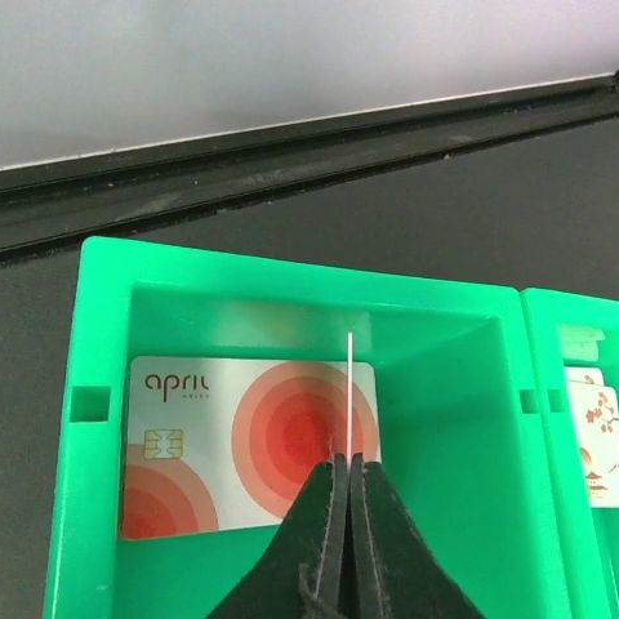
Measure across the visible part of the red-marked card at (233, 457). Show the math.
Real span ~ 5.3 cm
Edges: (232, 528), (236, 360)
Apparent span = sqrt((236 - 232)**2 + (528 - 360)**2) = 168 px
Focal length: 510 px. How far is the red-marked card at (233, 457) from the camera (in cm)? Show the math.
Distance from the camera = focal length * real span / apparent span = 510 * 5.3 / 168 = 16.1 cm
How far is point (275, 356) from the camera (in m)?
0.176
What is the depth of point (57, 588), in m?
0.086
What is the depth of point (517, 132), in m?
0.320
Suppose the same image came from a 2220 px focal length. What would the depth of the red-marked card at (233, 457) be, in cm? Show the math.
Distance from the camera = focal length * real span / apparent span = 2220 * 5.3 / 168 = 70.0 cm
